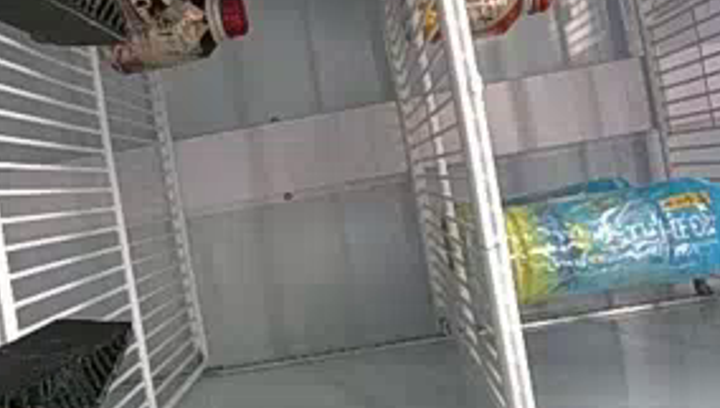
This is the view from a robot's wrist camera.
### depth from camera for the spot at <599, 155>
In cm, please.
65.3 centimeters

### distance from camera to the spot at <541, 396>? In cm, please.
44.7 centimeters

### Which of these two is further from the camera: the spot at <285, 394>, the spot at <270, 74>?
the spot at <270, 74>

### Give the depth of the spot at <404, 24> relative to the camera. In cm, please.
53.0 centimeters

### Is the spot at <434, 345> out past 100 centimeters from the camera? (yes/no)
no

### what is distance of the spot at <242, 219> to the camera
In cm, please.
64.9 centimeters

### Next, the distance between the spot at <541, 396> and the spot at <270, 74>. In cm, please.
43.9 centimeters

